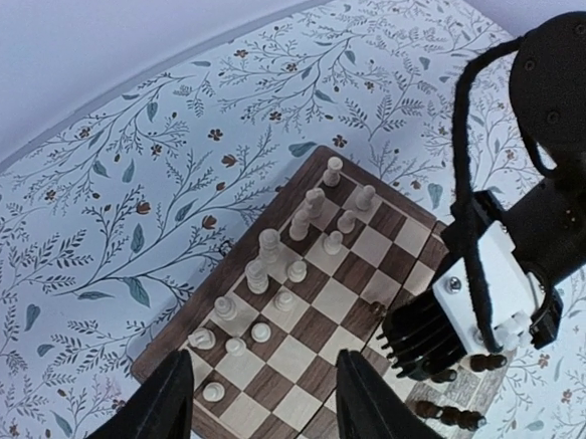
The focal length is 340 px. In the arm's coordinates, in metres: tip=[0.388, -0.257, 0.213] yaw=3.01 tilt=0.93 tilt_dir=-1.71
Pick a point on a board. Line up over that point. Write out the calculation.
Board: at (280, 384)
Spot straight below the gripper: (264, 363)
Offset right in the picture ≈ 0.012 m
Offset up in the picture ≈ -0.018 m
Picture right, in the arm's axes = (cos(yaw), sin(yaw)) = (cos(3.01), sin(3.01)) = (-0.991, 0.131)
Picture up, in the arm's axes = (-sin(yaw), cos(yaw)) = (-0.131, -0.991)
Move = offset right × picture right + offset up × picture up = 0.012 × (-0.991, 0.131) + (-0.018) × (-0.131, -0.991) = (-0.010, 0.019) m
Target = tip + move = (0.388, -0.257) + (-0.010, 0.019) = (0.378, -0.238) m
Distance to move = √((-0.010)² + 0.019²) = 0.021 m
Lined up before the move (within 0.02 m)? 0.021 ≥ 0.02, so no
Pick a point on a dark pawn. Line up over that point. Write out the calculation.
Dark pawn: at (481, 363)
Spot straight below the gripper: (264, 363)
Offset right in the picture ≈ 0.188 m
Offset up in the picture ≈ -0.020 m
Picture right, in the arm's axes = (cos(yaw), sin(yaw)) = (cos(3.01), sin(3.01)) = (-0.991, 0.131)
Picture up, in the arm's axes = (-sin(yaw), cos(yaw)) = (-0.131, -0.991)
Move = offset right × picture right + offset up × picture up = 0.188 × (-0.991, 0.131) + (-0.020) × (-0.131, -0.991) = (-0.184, 0.044) m
Target = tip + move = (0.388, -0.257) + (-0.184, 0.044) = (0.204, -0.213) m
Distance to move = √((-0.184)² + 0.044²) = 0.189 m
Lined up before the move (within 0.02 m)? 0.189 ≥ 0.02, so no
